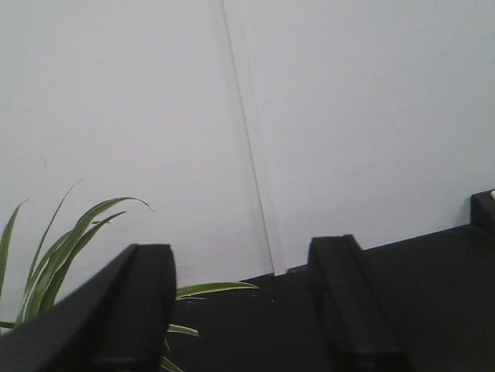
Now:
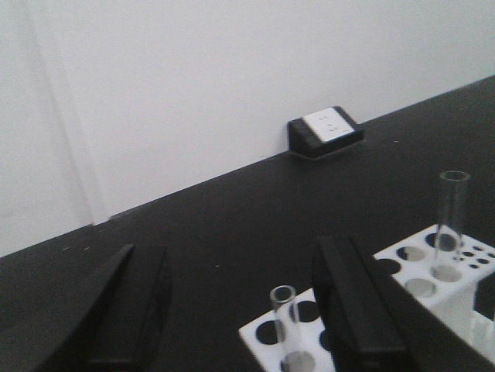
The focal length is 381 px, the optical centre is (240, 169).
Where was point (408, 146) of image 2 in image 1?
out of view
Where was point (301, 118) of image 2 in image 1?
[488, 193]
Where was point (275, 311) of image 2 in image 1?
out of view
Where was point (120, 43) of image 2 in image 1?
[315, 122]
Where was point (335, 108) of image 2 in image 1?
out of view
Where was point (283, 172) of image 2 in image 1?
[464, 252]
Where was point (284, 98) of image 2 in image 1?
[471, 170]
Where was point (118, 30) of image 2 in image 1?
[316, 111]
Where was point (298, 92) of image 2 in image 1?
[489, 165]
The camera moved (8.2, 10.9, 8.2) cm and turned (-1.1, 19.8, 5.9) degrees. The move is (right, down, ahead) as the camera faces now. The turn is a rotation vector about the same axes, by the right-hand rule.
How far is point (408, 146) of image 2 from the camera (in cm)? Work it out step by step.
In image 1: out of view, so can't triangulate
Estimated depth ≈ 80.5 cm
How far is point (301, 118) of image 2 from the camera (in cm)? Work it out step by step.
In image 1: (488, 193)
Lens distortion: small
With the camera's turn undone = (488, 193) rotated by (1.1, -19.8, -5.9) degrees = (330, 167)
Shift in y = 167 − 118 = 49 px
Pixels from centre = 167 − 169 = -2 px
Depth = (focal length × move down − pixels from centre × move ahead) / shift = (381 × 10.9 − (-2) × 8.2) / 49 = (4152.9 − (-16.4)) / 49 = 4169.3 / 49 = 85.1 cm
